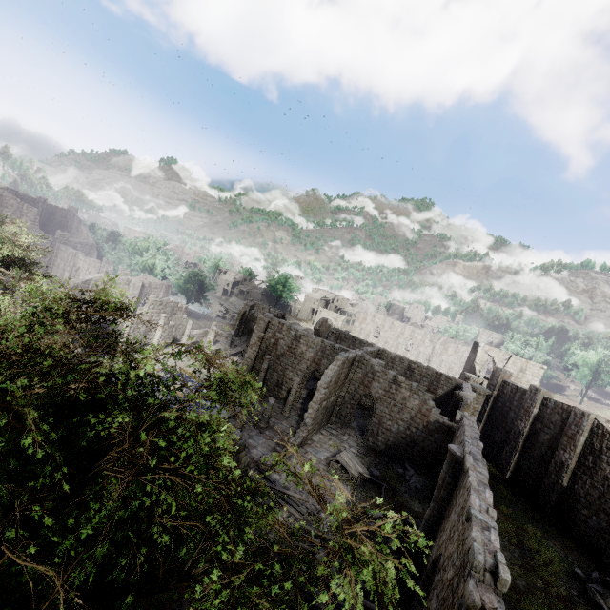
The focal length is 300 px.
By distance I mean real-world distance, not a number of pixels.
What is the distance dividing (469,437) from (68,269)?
185 feet

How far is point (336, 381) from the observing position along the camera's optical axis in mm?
24734

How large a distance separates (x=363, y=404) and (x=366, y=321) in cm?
4387

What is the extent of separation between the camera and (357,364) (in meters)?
26.7

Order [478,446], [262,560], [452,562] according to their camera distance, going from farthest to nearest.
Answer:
[478,446] → [452,562] → [262,560]

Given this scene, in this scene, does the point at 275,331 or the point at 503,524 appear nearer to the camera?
the point at 503,524

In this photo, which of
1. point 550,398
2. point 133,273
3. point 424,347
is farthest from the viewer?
point 424,347

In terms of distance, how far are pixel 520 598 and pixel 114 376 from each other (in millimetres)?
21321

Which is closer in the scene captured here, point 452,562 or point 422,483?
point 452,562

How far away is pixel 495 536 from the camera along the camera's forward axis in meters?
8.56

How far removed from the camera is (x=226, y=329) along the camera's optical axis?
53906 mm

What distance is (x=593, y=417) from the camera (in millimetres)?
21781

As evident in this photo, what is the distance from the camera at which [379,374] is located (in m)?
26.0

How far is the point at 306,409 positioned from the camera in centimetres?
2886

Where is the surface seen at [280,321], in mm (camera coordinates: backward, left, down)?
(-30719, 2448, 1680)

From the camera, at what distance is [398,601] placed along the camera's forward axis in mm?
13117

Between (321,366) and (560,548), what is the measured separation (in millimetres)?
19823

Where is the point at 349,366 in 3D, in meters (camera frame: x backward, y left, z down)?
(-26.12, -3.80, 5.27)

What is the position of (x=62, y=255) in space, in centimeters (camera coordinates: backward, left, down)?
(-4884, 3885, -786)

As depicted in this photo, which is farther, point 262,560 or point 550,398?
point 550,398

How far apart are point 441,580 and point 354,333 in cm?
6964

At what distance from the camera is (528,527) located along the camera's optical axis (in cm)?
2038

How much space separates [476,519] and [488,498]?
6.30 ft
